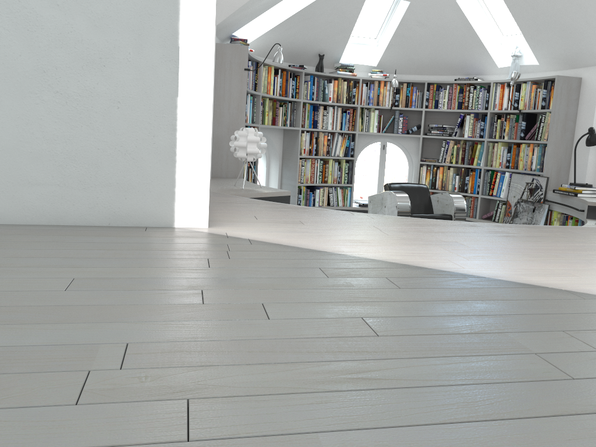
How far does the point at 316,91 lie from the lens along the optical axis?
7176 mm

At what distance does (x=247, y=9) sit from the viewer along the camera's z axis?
196 inches

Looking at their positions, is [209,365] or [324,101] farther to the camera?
[324,101]

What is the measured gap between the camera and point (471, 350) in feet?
4.06

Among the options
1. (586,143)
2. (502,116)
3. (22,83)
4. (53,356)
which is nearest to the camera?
(53,356)

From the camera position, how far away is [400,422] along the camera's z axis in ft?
2.95

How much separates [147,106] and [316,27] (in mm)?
4689

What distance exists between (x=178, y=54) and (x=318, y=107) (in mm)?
4991

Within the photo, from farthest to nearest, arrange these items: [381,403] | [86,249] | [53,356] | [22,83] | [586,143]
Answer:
[586,143] → [22,83] → [86,249] → [53,356] → [381,403]

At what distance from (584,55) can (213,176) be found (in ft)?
14.5

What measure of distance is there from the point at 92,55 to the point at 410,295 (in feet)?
5.83

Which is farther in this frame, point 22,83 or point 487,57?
point 487,57

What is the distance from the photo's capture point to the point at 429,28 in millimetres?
6830

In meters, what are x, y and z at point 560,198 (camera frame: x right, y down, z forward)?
(3.02, -0.11, 5.94)

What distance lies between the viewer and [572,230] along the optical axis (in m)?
3.22

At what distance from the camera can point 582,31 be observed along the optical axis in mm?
5541

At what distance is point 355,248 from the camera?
231 centimetres

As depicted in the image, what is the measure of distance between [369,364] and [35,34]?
209cm

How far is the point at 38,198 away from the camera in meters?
2.40

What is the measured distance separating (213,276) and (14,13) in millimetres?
1546

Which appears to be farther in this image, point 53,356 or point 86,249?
point 86,249

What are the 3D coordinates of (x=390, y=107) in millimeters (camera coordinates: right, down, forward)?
(1336, -1458, 7473)

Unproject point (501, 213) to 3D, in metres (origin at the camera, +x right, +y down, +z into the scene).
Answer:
(2.71, 0.07, 6.87)
